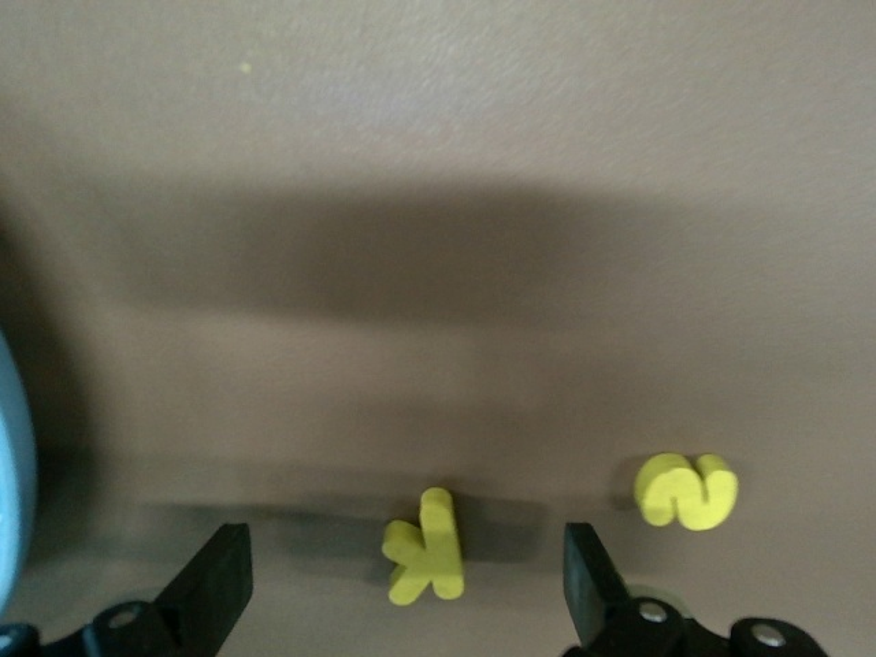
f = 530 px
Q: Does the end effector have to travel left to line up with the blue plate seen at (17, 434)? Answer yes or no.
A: Yes.
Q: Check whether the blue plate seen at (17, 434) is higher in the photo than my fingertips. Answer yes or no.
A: Yes.
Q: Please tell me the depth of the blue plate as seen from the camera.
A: That's 11.1 cm.
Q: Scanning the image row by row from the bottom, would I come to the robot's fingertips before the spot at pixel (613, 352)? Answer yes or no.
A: Yes.
